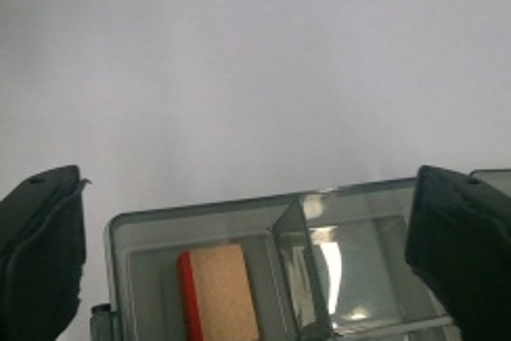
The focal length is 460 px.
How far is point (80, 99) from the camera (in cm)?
20.9
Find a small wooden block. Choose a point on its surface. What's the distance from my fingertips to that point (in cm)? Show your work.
Where the fingertips would meet: pixel (242, 189), depth: about 11.2 cm
Small wooden block: pixel (212, 270), depth: about 16.7 cm
Ahead = object depth - fingertip depth = 16.7 - 11.2 = 5.5 cm
Right of the fingertips: about -0.7 cm
Down from the fingertips: about 3.3 cm
Distance = sqrt(ahead^2 + right^2 + down^2) = sqrt(5.5^2 + (-0.7)^2 + 3.3^2) = 6.5 cm
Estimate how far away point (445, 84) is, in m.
0.237
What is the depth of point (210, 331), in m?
0.159
